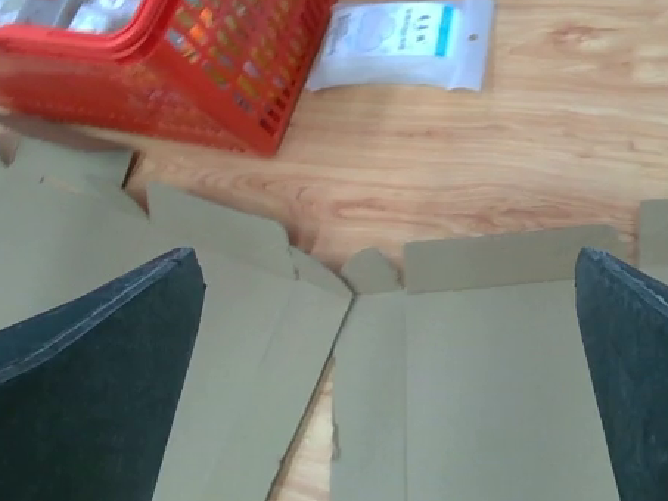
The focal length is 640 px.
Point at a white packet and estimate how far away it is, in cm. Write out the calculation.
Location: (400, 41)
Opposite edges: (323, 43), (488, 43)
Apparent size = 488 − 323 = 165 px
Physical size ≈ 15.8 cm
Depth = focal length × physical size ÷ apparent size = 640 × 15.8 ÷ 165 = 61.3 cm
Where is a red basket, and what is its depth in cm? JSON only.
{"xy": [192, 78], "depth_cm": 47.6}
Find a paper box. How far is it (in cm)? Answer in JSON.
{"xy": [40, 230], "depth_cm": 68.4}
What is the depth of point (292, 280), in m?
0.57
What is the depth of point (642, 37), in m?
0.56
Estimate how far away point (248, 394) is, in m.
0.54
